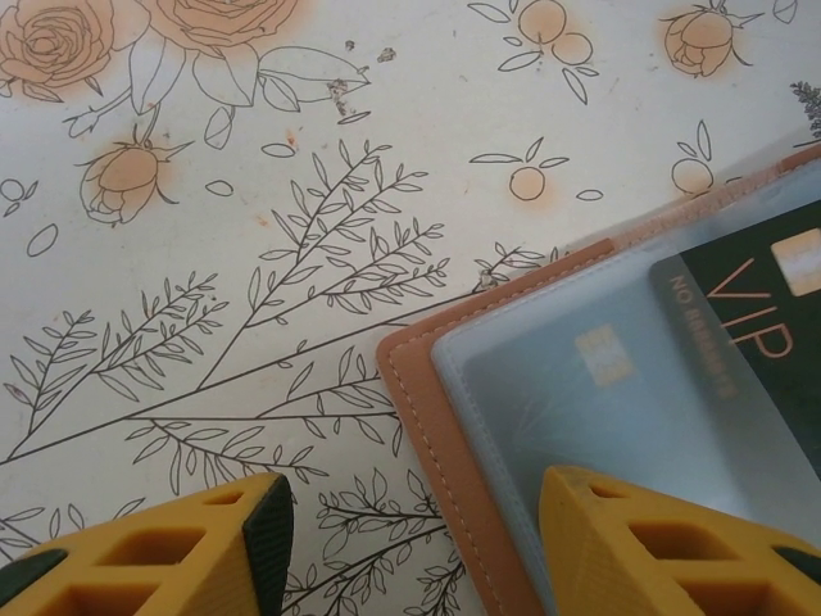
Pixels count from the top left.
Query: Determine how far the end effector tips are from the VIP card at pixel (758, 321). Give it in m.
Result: about 0.074 meters
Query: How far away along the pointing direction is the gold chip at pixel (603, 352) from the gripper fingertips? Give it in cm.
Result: about 1.9 centimeters
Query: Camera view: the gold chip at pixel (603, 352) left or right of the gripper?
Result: right
